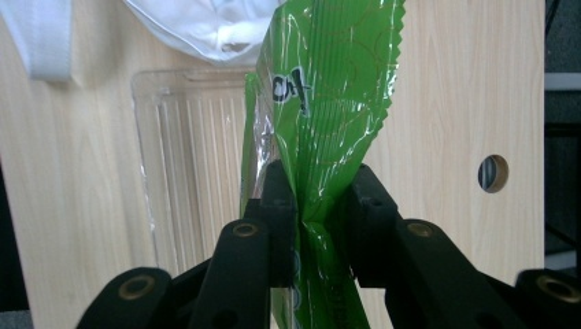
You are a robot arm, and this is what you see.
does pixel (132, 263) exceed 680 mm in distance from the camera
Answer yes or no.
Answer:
no
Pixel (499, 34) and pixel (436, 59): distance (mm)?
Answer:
95 mm
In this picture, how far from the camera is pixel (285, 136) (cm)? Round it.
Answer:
8 cm
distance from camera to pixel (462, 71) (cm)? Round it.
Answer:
35 cm
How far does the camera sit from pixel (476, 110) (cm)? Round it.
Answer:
36 cm
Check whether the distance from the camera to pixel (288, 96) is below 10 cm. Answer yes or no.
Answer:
yes
